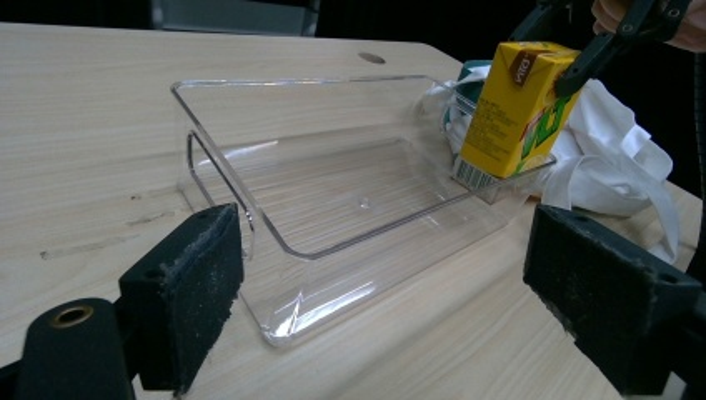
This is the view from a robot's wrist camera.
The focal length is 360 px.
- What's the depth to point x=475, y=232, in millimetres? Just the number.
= 295
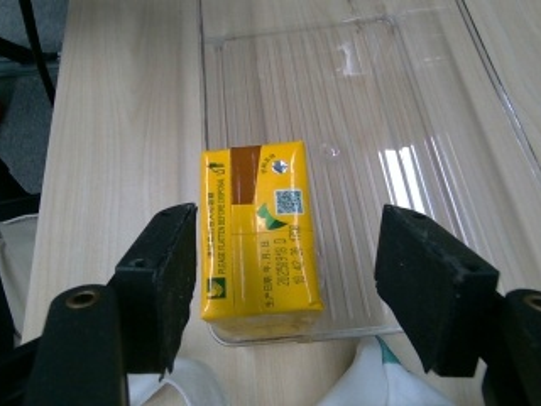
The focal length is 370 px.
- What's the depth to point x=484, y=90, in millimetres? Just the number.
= 285
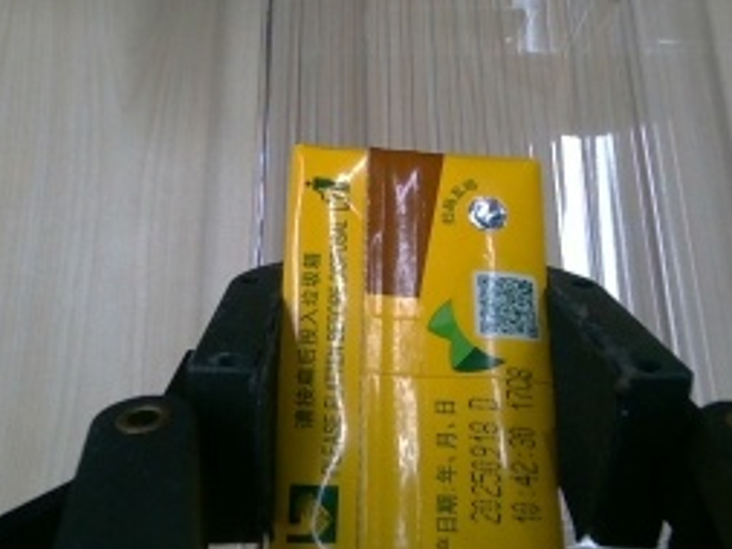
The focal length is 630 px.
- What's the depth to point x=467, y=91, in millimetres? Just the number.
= 275
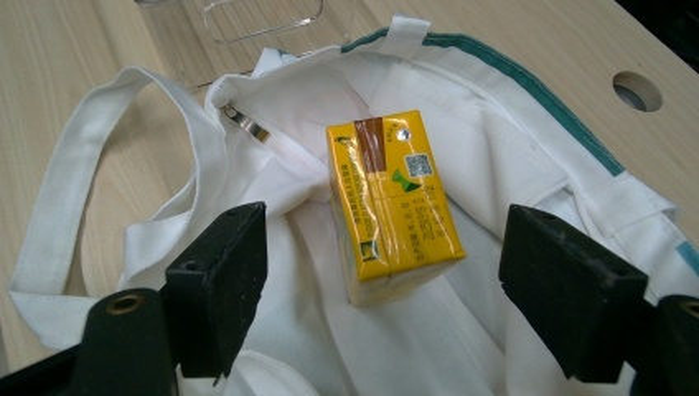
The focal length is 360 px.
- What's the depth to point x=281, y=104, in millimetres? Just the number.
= 249
